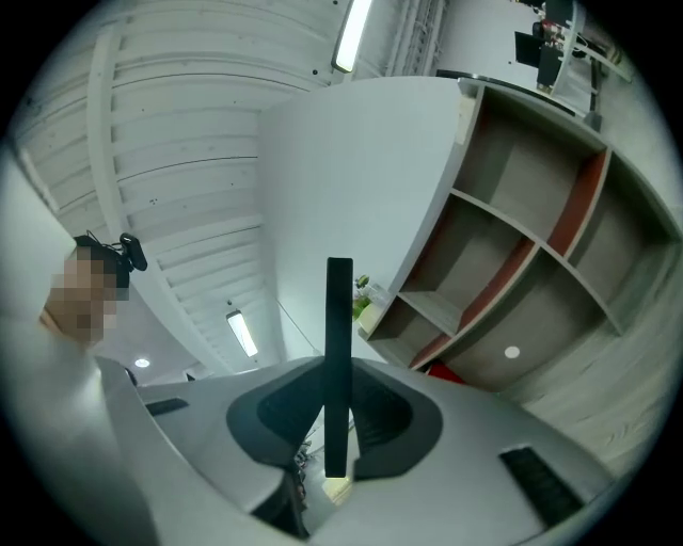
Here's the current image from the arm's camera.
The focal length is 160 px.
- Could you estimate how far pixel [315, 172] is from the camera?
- Approx. 74.2 centimetres.
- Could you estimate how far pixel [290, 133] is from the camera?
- Approx. 77.5 centimetres.
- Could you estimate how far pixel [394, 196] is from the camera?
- Approx. 51.3 centimetres.
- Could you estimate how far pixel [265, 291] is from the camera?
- Approx. 219.8 centimetres.
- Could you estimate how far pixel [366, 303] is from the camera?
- Approx. 67.9 centimetres.
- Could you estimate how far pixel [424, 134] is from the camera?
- Approx. 36.7 centimetres.
